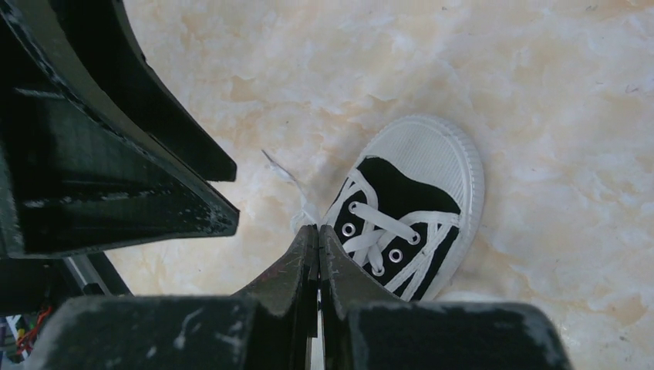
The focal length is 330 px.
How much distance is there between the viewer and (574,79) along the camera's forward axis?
231 millimetres

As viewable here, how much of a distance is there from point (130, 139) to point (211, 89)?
10.08 inches

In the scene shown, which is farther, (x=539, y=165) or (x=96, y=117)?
(x=539, y=165)

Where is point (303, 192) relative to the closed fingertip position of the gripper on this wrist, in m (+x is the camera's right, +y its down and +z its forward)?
(-0.017, -0.016, 0.145)

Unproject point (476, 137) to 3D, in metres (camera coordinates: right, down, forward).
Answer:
(0.112, -0.037, 0.249)

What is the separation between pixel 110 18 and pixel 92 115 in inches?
2.81

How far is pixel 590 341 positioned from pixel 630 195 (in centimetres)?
9.5

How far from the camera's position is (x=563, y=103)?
0.756ft

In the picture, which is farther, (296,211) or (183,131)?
(296,211)

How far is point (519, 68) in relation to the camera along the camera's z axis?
9.65 inches

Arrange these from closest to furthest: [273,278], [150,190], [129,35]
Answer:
[273,278], [150,190], [129,35]

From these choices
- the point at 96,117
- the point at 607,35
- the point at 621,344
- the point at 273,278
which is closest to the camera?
the point at 273,278

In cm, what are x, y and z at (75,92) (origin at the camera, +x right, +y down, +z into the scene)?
(-8.1, -3.1, 10.6)

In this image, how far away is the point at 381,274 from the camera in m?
0.210

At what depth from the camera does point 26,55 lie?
0.105 meters

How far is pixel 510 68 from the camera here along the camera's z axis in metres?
0.247

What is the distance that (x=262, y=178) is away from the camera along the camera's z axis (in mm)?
314

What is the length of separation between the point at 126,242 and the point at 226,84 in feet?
0.812

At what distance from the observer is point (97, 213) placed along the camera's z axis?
13.9 cm

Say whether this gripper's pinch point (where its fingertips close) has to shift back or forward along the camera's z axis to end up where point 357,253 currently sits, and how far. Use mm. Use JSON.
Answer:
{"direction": "forward", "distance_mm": 60}

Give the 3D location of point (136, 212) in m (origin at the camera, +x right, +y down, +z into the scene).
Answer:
(-0.082, 0.011, 0.143)

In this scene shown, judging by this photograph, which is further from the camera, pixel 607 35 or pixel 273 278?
pixel 607 35

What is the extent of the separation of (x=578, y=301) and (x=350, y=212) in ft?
0.508

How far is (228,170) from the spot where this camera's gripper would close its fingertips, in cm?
8.4

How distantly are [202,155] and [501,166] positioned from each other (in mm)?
204

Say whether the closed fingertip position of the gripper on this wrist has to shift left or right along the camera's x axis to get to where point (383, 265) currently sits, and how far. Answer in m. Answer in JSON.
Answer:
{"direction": "right", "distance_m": 0.040}

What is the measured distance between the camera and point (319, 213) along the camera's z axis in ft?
0.938
